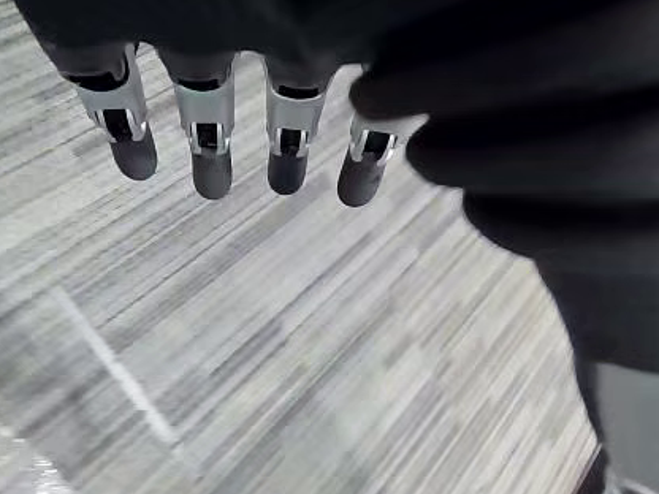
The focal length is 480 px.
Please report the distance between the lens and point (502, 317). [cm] Somewhere near 105.6 cm.
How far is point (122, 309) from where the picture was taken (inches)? Roughly 22.0 in.
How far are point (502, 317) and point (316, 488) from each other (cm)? 57.7 cm
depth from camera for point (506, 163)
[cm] It's roughly 8.3 cm from the lens.
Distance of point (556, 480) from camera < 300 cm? Yep.
